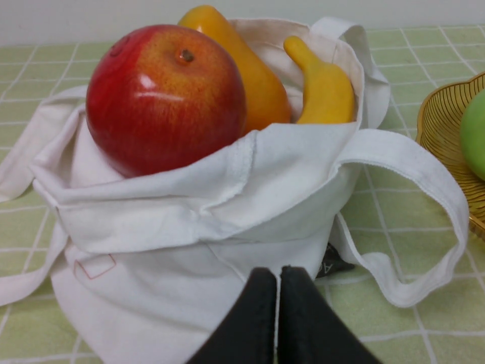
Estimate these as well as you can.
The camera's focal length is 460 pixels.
1. Someone directly in front of the camera, looking back at it, wants to face the apple. Should they turn right or left?
(a) right
(b) left
(a)
2. With pixel columns counted from the left edge, is the centre column minus the apple's column positive or negative?
(a) negative
(b) positive
(b)
